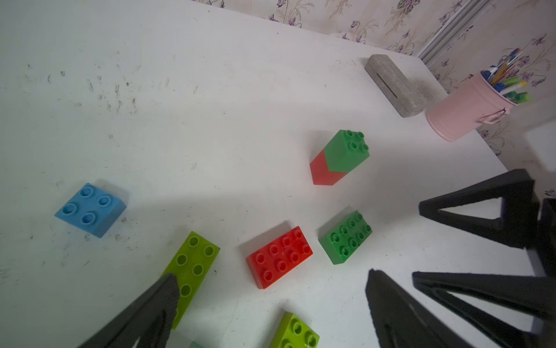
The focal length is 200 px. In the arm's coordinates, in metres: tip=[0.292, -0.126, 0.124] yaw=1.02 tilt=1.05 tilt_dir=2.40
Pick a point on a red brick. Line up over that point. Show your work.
Red brick: pixel (284, 253)
Spot straight below the gripper: (238, 291)
Gap right in the image ≈ 0.043 m
Gap up in the image ≈ 0.032 m
Image right, in the arm's axes = (cos(yaw), sin(yaw)) = (cos(1.02), sin(1.02)) = (0.523, 0.852)
Image up, in the arm's axes = (-sin(yaw), cos(yaw)) = (-0.852, 0.523)
Move = gap right · image right + gap up · image up = 0.043 · (0.523, 0.852) + 0.032 · (-0.852, 0.523) = (-0.005, 0.053) m
New position = tip + move = (0.292, -0.126) + (-0.005, 0.053) = (0.287, -0.073) m
Distance to move = √((-0.005)² + 0.053²) = 0.053 m
Lined up to begin with (within 0.02 m)? 0.053 ≥ 0.02, so no
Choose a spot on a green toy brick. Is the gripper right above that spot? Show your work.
Green toy brick: pixel (346, 150)
Spot straight below the gripper: (238, 291)
Gap right in the image ≈ 0.096 m
Gap up in the image ≈ 0.125 m
Image right, in the arm's axes = (cos(yaw), sin(yaw)) = (cos(1.02), sin(1.02)) = (0.523, 0.852)
Image up, in the arm's axes = (-sin(yaw), cos(yaw)) = (-0.852, 0.523)
Move = gap right · image right + gap up · image up = 0.096 · (0.523, 0.852) + 0.125 · (-0.852, 0.523) = (-0.056, 0.147) m
New position = tip + move = (0.292, -0.126) + (-0.056, 0.147) = (0.236, 0.021) m
Distance to move = √((-0.056)² + 0.147²) = 0.157 m
Lined up (within 0.02 m)? 0.157 ≥ 0.02, so no
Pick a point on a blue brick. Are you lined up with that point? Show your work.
Blue brick: pixel (93, 208)
Spot straight below the gripper: (238, 291)
Gap right in the image ≈ -0.131 m
Gap up in the image ≈ 0.056 m
Image right, in the arm's axes = (cos(yaw), sin(yaw)) = (cos(1.02), sin(1.02)) = (0.523, 0.852)
Image up, in the arm's axes = (-sin(yaw), cos(yaw)) = (-0.852, 0.523)
Move = gap right · image right + gap up · image up = -0.131 · (0.523, 0.852) + 0.056 · (-0.852, 0.523) = (-0.116, -0.082) m
New position = tip + move = (0.292, -0.126) + (-0.116, -0.082) = (0.176, -0.208) m
Distance to move = √((-0.116)² + (-0.082)²) = 0.142 m
Lined up (within 0.02 m)? 0.142 ≥ 0.02, so no
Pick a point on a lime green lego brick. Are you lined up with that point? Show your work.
Lime green lego brick: pixel (190, 265)
Spot straight below the gripper: (238, 291)
Gap right in the image ≈ -0.046 m
Gap up in the image ≈ 0.018 m
Image right, in the arm's axes = (cos(yaw), sin(yaw)) = (cos(1.02), sin(1.02)) = (0.523, 0.852)
Image up, in the arm's axes = (-sin(yaw), cos(yaw)) = (-0.852, 0.523)
Move = gap right · image right + gap up · image up = -0.046 · (0.523, 0.852) + 0.018 · (-0.852, 0.523) = (-0.039, -0.030) m
New position = tip + move = (0.292, -0.126) + (-0.039, -0.030) = (0.253, -0.156) m
Distance to move = √((-0.039)² + (-0.030)²) = 0.049 m
Lined up (within 0.02 m)? 0.049 ≥ 0.02, so no
